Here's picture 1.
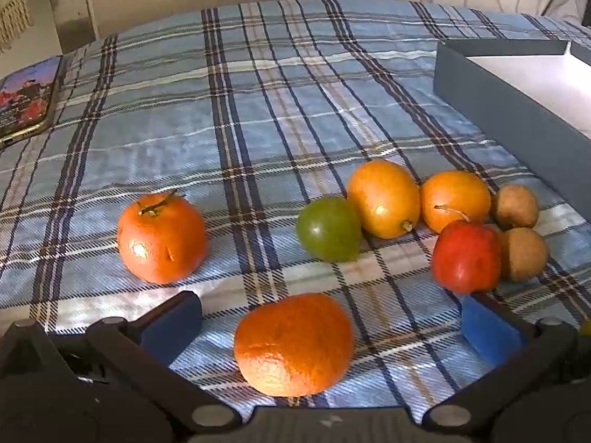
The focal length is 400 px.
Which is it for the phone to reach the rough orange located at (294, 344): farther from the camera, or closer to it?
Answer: Closer
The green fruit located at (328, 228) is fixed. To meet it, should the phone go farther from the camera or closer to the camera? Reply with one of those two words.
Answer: Closer
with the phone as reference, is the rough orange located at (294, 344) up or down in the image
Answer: Down
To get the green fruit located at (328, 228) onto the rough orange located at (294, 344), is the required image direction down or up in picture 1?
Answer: Down
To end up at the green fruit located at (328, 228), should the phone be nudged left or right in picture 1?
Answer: Right
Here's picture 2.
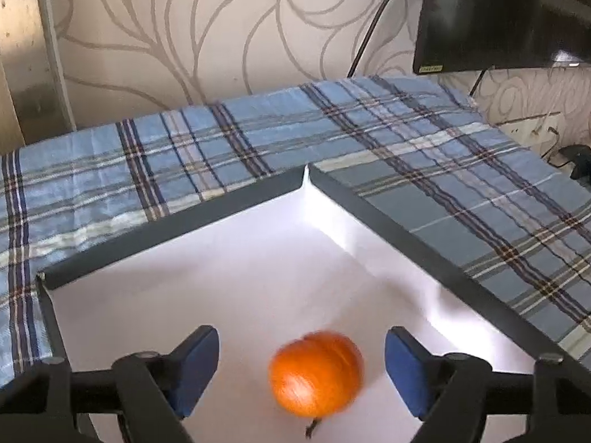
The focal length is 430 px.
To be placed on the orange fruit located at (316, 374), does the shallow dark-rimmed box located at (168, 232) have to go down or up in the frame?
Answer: Down
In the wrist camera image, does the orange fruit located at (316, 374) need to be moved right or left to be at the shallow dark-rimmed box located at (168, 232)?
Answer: Left
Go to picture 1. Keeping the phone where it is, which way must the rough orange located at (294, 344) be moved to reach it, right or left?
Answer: Left
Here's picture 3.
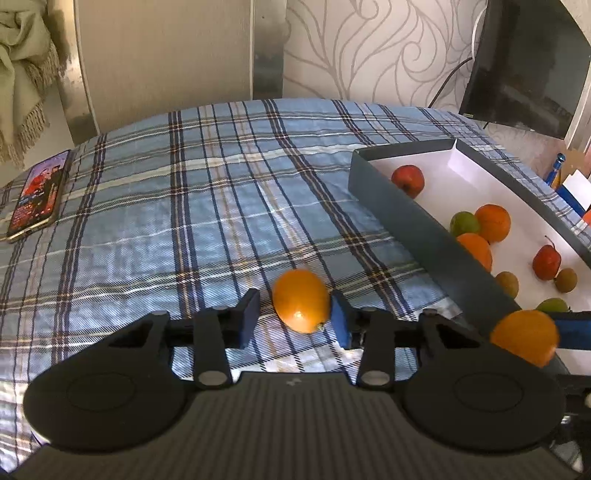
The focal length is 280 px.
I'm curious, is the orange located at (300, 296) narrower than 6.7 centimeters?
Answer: Yes
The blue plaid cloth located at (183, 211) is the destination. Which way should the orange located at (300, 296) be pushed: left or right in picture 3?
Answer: Left
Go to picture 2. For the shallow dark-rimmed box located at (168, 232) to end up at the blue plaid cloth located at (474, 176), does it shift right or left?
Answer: Right
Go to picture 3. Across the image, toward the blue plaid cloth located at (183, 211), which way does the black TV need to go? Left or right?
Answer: Left
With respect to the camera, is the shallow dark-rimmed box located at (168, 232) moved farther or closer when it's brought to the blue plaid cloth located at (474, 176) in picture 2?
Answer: Farther
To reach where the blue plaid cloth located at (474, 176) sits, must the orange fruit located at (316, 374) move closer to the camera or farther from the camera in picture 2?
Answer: Farther
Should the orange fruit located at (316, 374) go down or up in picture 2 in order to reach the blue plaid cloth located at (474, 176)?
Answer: Up
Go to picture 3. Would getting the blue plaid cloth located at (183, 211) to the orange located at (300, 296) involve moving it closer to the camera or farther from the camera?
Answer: Closer
